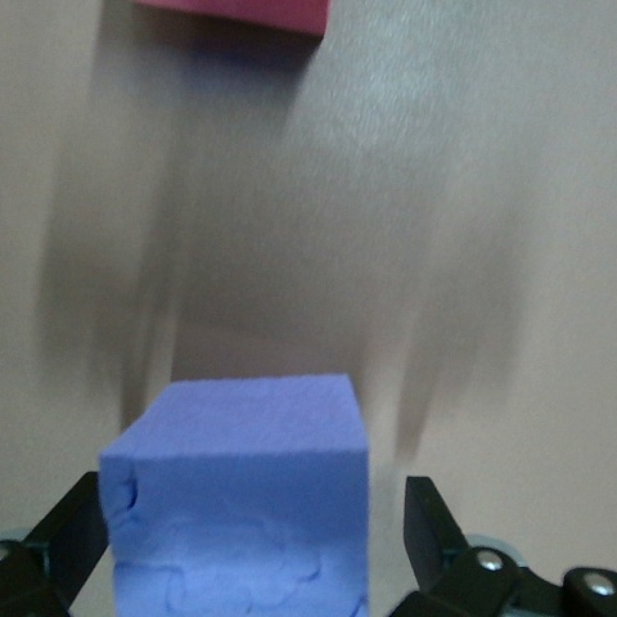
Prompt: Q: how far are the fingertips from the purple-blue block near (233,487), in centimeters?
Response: About 6 centimeters straight-line.

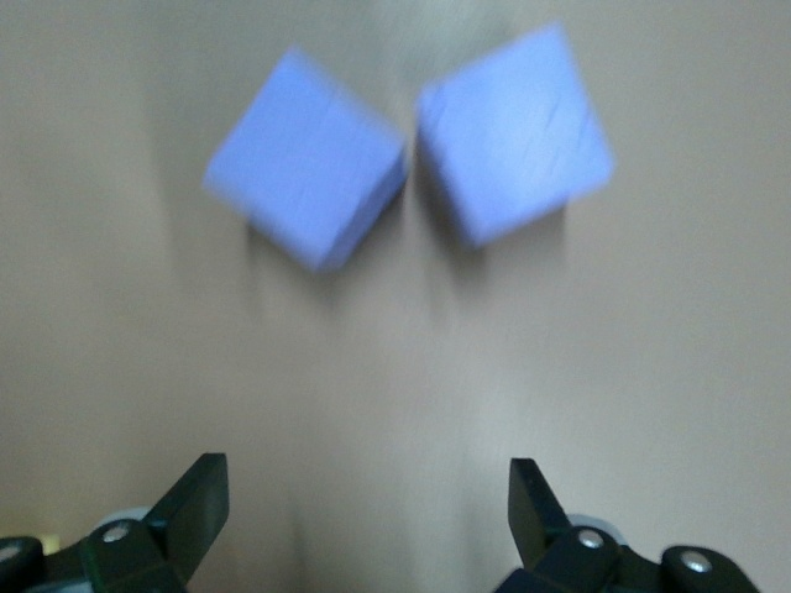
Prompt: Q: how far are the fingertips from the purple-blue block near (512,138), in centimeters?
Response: About 14 centimeters straight-line.

